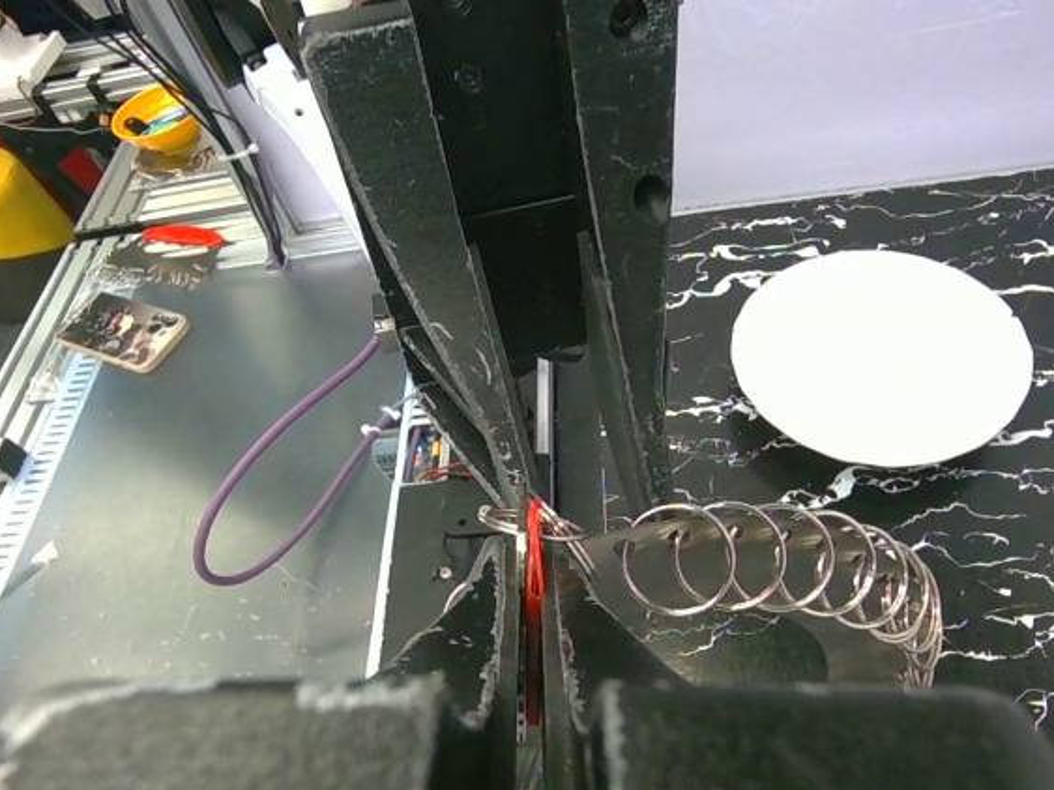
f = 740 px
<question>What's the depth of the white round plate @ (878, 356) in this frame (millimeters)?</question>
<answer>573</answer>
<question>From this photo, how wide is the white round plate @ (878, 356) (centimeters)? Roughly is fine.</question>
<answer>21</answer>
